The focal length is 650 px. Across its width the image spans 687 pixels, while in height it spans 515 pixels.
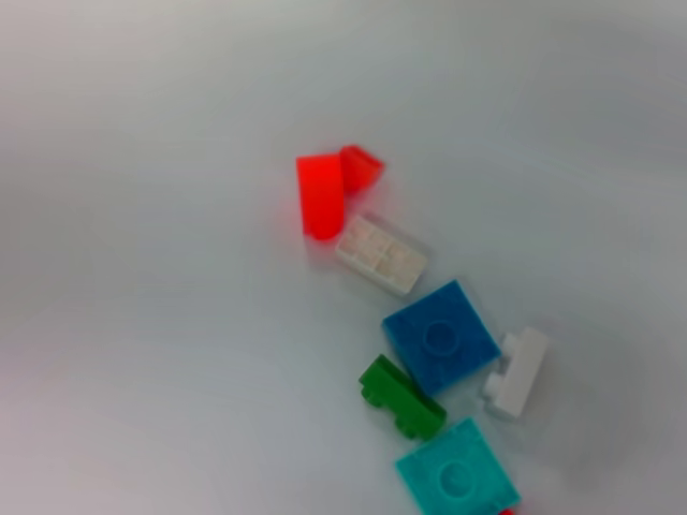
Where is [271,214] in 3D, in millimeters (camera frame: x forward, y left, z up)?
(252, 31, 19)

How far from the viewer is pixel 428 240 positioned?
25.3 cm

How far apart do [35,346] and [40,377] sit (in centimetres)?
1.1

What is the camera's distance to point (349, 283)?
0.246 meters

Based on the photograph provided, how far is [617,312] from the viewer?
0.250m

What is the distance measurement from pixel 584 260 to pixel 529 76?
0.082 m

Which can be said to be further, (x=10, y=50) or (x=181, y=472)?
(x=10, y=50)

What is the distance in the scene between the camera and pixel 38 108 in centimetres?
25.9

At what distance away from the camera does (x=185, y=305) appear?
240 mm

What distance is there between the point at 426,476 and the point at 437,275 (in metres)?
0.074

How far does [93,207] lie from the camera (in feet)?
0.816

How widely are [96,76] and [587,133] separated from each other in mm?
201

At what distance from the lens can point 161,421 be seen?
228 mm

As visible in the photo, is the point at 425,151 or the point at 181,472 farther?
the point at 425,151

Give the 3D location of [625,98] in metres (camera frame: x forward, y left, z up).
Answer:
(0.275, -0.115, 0.069)

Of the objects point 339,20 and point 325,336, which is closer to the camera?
point 325,336

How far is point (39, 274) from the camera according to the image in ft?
0.789

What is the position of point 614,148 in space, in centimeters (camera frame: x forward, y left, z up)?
(26.9, -10.8, 4.6)

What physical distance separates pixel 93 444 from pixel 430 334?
4.82 inches

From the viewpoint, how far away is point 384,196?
0.257 m

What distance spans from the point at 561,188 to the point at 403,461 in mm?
125
